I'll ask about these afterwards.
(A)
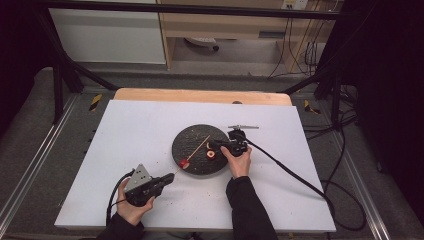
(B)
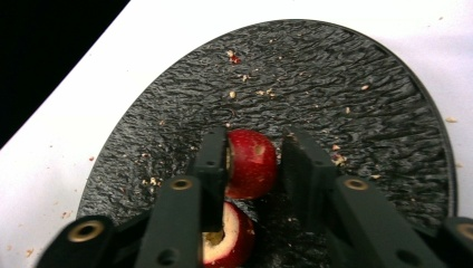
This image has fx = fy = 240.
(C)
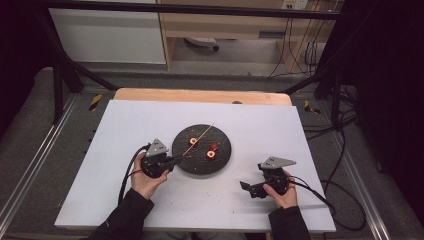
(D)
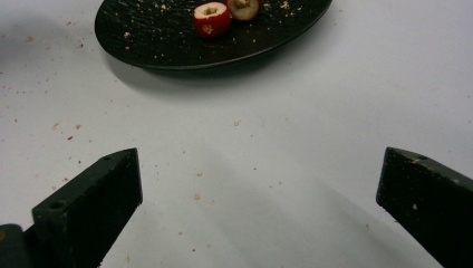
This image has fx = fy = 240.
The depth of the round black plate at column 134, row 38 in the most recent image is 19.9 centimeters.
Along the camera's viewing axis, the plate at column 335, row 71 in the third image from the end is 12.5 centimeters out.
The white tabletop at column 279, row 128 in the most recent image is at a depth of 14.8 centimeters.
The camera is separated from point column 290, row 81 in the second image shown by 14.2 centimeters.
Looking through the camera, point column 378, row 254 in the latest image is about 10.3 centimeters away.
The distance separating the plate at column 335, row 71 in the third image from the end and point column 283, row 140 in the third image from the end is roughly 5.4 centimeters.
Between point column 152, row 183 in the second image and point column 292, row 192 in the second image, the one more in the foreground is point column 292, row 192 in the second image.
